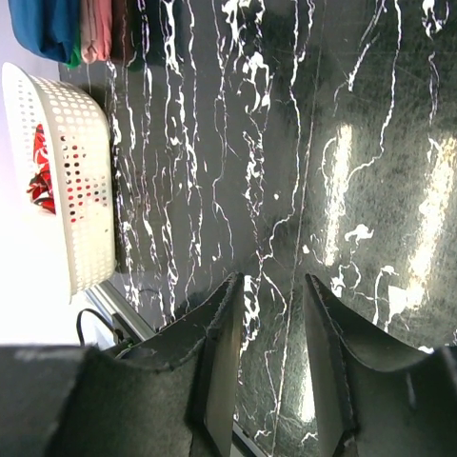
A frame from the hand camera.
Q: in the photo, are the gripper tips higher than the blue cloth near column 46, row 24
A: no
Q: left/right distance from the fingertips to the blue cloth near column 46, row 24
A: left 24.0 centimeters
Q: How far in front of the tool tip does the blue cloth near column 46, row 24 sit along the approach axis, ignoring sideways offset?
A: ~33.8 centimeters
